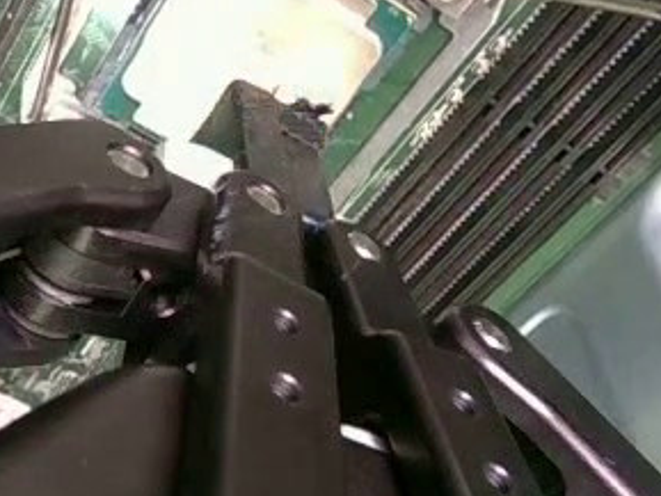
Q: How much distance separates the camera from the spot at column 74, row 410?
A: approx. 7.7 cm
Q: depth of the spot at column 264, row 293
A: approx. 9.8 cm
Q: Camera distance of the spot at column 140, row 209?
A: approx. 10.7 cm
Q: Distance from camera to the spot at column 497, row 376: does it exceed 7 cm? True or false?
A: true
